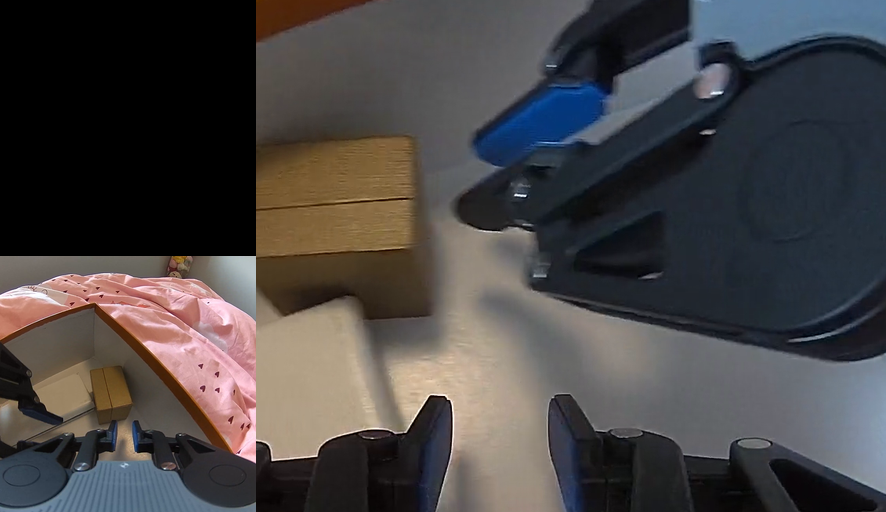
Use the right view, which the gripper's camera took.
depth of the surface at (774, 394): 8.7 inches
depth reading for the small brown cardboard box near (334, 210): 6.6 inches
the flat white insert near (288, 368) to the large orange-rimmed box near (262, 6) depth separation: 1.4 inches
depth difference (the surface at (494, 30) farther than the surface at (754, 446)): 3.7 inches
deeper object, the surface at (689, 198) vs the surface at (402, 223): the surface at (402, 223)
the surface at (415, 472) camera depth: 3.8 inches
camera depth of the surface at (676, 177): 3.7 inches
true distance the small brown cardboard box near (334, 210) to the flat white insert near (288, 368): 2.2 inches
